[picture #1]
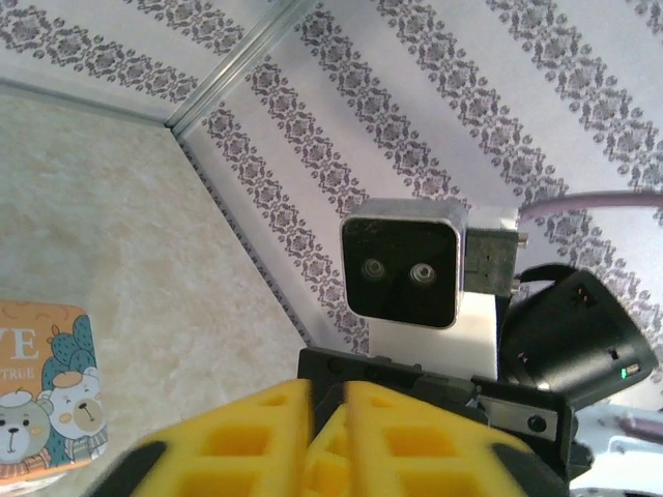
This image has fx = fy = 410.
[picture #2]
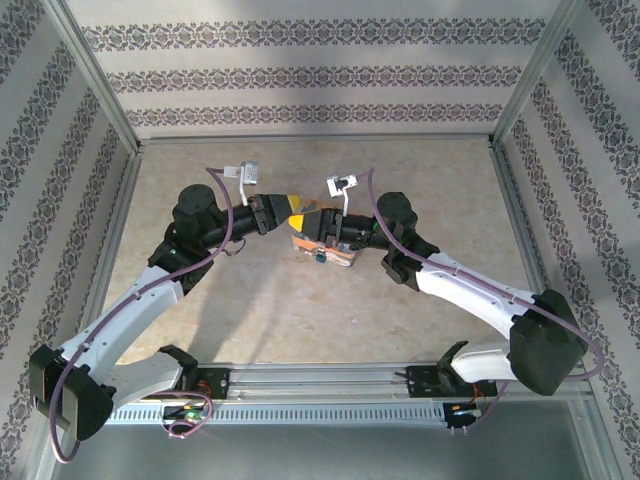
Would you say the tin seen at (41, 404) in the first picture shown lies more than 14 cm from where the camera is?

Yes

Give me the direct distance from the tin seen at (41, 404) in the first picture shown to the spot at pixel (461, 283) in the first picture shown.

30.6 cm

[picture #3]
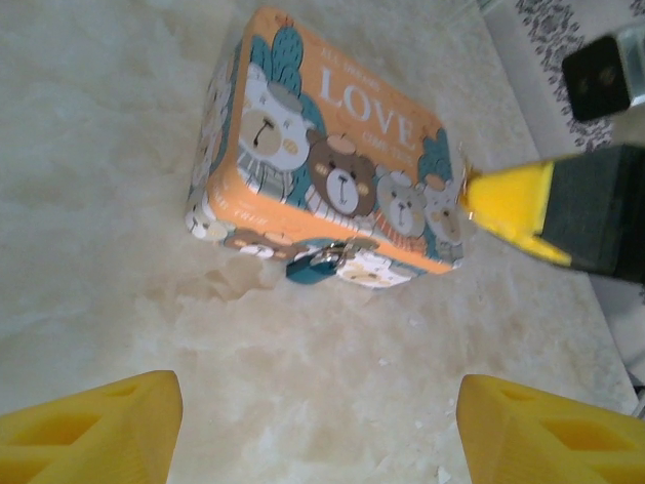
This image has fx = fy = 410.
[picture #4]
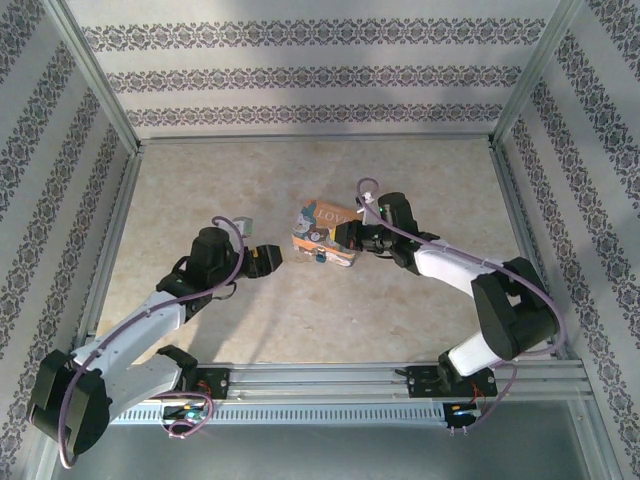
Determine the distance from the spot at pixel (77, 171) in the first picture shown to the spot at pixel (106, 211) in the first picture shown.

6.8 cm

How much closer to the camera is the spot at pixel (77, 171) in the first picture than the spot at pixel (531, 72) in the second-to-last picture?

17.2 cm

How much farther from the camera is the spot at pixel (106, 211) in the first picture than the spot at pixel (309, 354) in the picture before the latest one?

28.5 cm

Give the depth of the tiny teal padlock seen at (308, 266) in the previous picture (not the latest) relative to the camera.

25.6 cm

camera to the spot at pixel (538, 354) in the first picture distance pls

19.7 cm

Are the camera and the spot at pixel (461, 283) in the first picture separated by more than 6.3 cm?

Yes

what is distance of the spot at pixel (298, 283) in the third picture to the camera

27.6 cm

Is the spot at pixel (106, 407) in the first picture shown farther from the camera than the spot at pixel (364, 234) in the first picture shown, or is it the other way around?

The spot at pixel (106, 407) in the first picture shown

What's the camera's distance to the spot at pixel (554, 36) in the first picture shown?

62.1 cm

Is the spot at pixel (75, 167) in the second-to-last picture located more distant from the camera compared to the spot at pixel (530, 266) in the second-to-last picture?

No

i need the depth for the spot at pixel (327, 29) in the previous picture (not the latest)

39.8 cm

